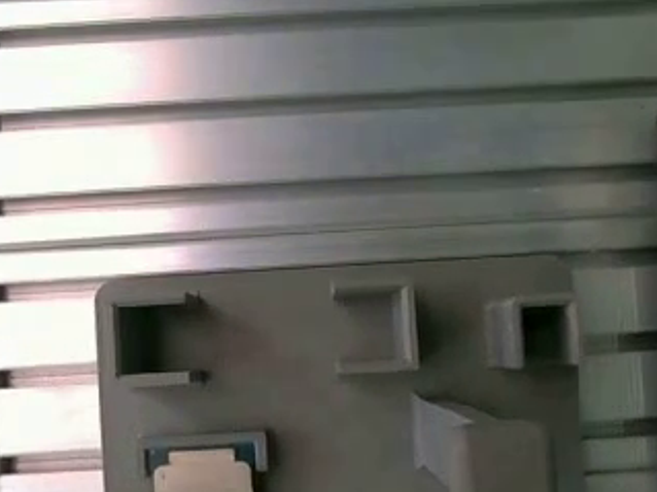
How far off is the grey tray seen at (336,400) from point (396,268)?
66 millimetres.
From where this photo was taken, how far away is the grey tray seen at (336,400)?
366 millimetres.
Camera distance of point (155,490)?
345 millimetres.
